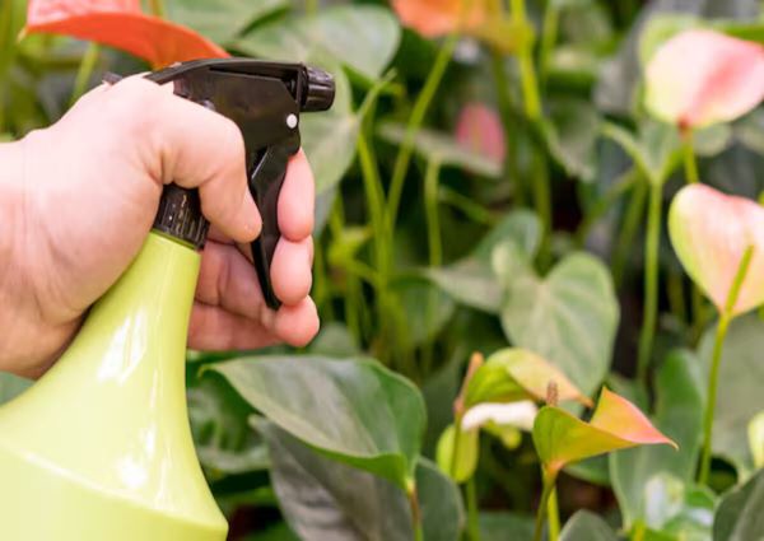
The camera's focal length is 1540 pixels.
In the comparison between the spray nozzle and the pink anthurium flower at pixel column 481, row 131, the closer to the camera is the spray nozzle.
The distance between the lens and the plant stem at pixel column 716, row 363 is 80.5 centimetres.
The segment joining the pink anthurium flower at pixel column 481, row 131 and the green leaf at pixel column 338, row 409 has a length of 44.8 centimetres.
